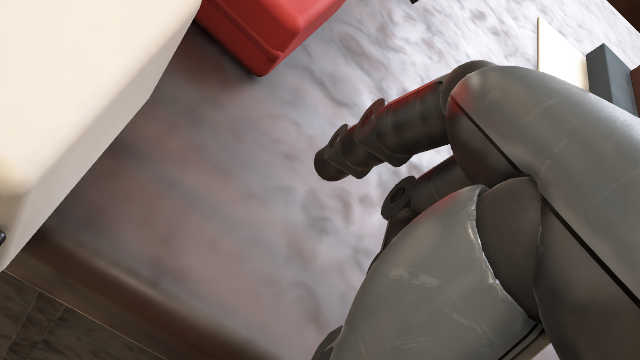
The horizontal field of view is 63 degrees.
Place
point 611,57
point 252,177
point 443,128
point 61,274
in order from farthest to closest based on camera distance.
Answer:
point 611,57 → point 252,177 → point 61,274 → point 443,128

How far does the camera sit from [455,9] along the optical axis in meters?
0.622

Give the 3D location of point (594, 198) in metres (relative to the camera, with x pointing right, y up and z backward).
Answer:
(0.037, -0.002, -0.071)

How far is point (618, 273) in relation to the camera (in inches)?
2.47

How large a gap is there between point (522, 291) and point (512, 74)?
5.2 cm

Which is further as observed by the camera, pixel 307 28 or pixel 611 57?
pixel 611 57

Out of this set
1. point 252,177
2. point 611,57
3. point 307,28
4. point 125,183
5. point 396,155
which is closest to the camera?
point 396,155

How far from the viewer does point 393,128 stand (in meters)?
0.159

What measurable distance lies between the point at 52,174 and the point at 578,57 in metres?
0.782

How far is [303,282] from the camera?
0.317m

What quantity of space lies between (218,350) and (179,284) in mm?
40

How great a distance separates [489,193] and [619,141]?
21 millimetres

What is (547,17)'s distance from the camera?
0.791 m

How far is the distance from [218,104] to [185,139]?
0.040m

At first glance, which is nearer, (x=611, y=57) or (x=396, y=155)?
(x=396, y=155)

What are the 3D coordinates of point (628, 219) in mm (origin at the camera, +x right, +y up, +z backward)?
(38, -5, -65)

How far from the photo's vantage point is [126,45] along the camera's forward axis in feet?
0.570

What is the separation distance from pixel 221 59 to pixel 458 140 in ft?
0.927

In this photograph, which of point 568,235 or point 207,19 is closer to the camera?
point 568,235

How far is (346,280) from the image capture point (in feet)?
1.104

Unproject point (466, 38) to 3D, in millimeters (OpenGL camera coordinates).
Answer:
(167, 161, -602)

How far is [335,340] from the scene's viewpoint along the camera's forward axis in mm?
111

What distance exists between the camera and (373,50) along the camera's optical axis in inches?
18.94
